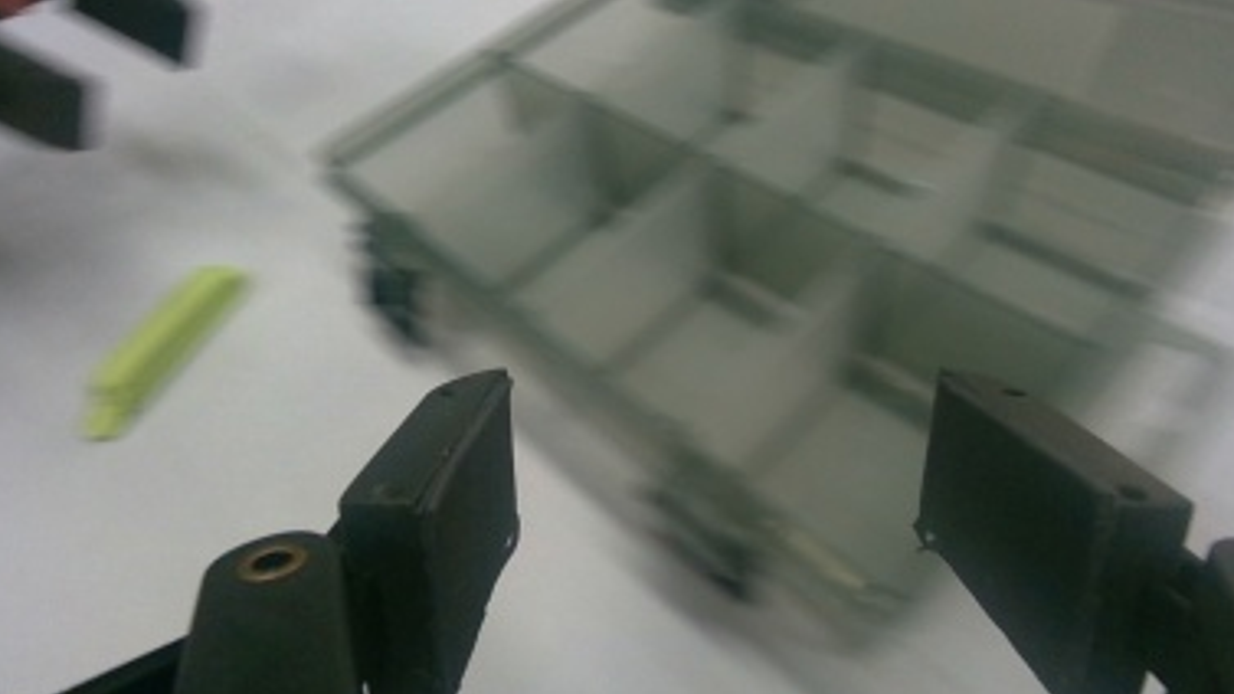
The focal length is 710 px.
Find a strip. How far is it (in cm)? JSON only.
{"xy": [165, 345], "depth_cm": 22.0}
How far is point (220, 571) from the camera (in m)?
0.065
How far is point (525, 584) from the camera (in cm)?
16.9
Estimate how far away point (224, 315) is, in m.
0.236
